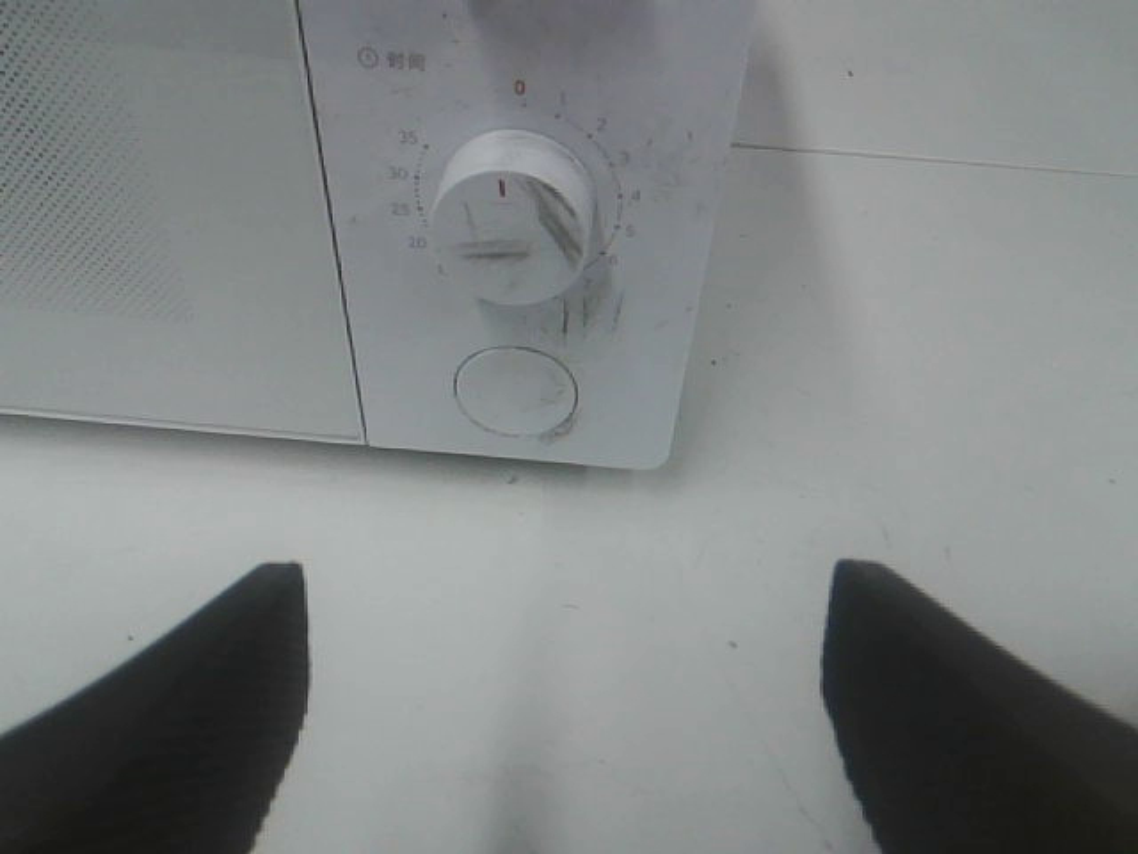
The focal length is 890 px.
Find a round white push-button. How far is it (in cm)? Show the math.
Position in the image: (518, 394)
Edges: (456, 392), (577, 392)
Apparent span = 577 − 456 = 121 px
Real span ≈ 3.5 cm
Distance from the camera = focal length × real span ÷ apparent span = 890 × 3.5 ÷ 121 = 25.7 cm
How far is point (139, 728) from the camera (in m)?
0.077
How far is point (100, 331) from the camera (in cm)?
25.2
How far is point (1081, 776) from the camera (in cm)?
7.0
